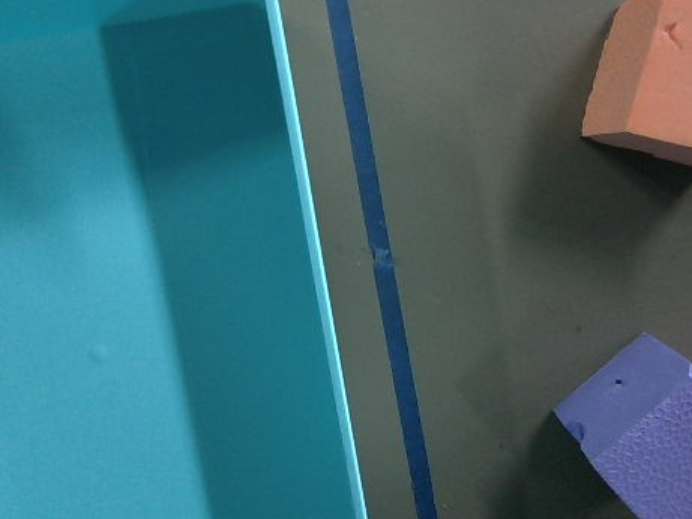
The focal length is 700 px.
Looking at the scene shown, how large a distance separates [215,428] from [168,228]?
0.102 m

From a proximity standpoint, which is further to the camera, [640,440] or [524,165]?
[524,165]

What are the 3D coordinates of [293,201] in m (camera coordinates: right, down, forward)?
(-0.025, -0.028, 0.333)

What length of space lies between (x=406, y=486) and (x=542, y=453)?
0.232 ft

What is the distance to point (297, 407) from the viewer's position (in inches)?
13.76

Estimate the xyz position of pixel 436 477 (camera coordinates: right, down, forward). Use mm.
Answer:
(46, 110, 355)

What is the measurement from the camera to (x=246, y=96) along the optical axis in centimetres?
32.5

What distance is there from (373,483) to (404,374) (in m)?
0.059

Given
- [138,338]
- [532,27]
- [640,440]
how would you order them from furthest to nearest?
1. [138,338]
2. [532,27]
3. [640,440]

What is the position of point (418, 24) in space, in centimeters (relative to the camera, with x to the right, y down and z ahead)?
(3.3, -10.9, 31.9)

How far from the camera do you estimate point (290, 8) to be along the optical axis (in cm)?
31.9

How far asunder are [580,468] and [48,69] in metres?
0.323

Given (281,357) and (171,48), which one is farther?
(281,357)

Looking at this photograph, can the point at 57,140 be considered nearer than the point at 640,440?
No

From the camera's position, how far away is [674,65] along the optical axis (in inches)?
10.45

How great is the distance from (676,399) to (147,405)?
24.3 cm

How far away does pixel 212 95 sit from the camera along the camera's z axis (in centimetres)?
32.5

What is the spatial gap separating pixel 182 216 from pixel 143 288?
4.0 centimetres

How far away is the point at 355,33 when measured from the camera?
12.62 inches

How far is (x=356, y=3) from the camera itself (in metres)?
0.318

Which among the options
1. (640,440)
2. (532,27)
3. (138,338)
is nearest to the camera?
(640,440)

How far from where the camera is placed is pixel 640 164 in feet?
1.079

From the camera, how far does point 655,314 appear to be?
0.341 m
